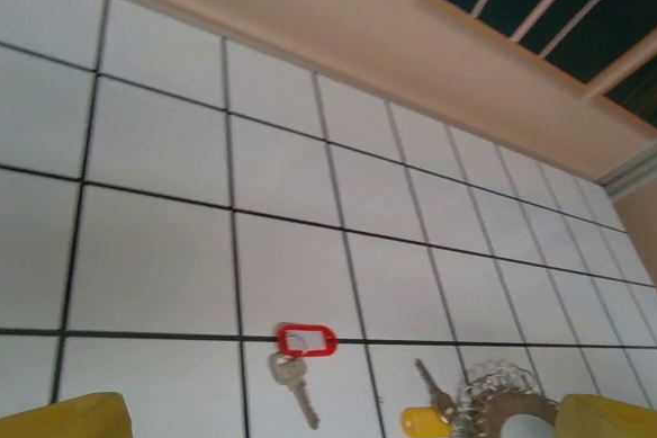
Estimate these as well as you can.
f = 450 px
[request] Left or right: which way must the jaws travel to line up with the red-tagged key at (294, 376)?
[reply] left
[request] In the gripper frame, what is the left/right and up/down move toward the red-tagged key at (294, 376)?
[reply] 3.0 centimetres left, 13.2 centimetres down
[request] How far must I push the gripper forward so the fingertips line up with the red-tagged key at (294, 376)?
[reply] 15.8 centimetres
